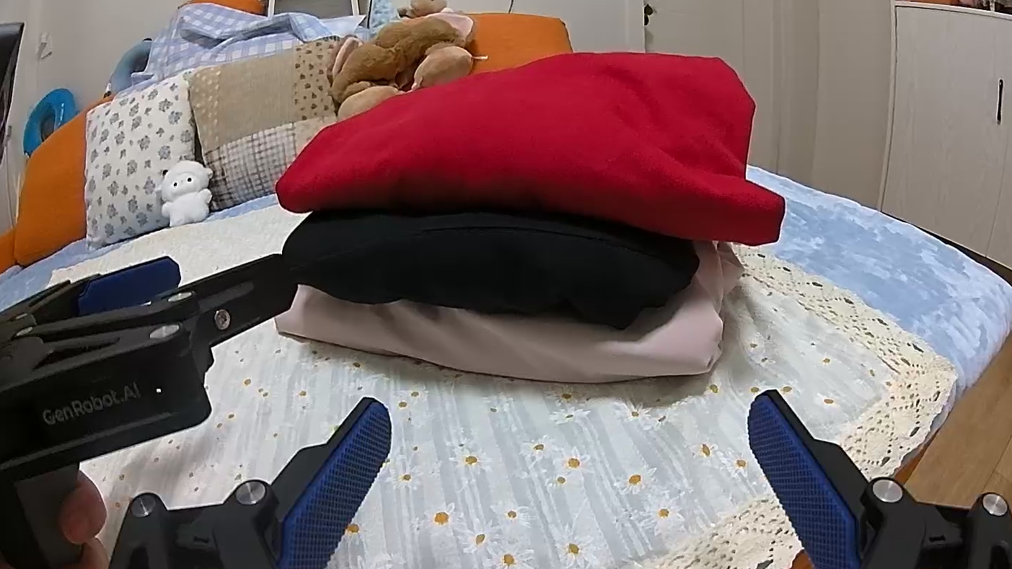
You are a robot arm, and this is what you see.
The black garment at column 493, row 263 less wide than 3.3 centimeters?
A. Yes
B. No
B. No

Quick one: the black garment at column 493, row 263 or the white plush at column 192, row 198, which is farther out from the camera?
A. the white plush
B. the black garment
A. the white plush

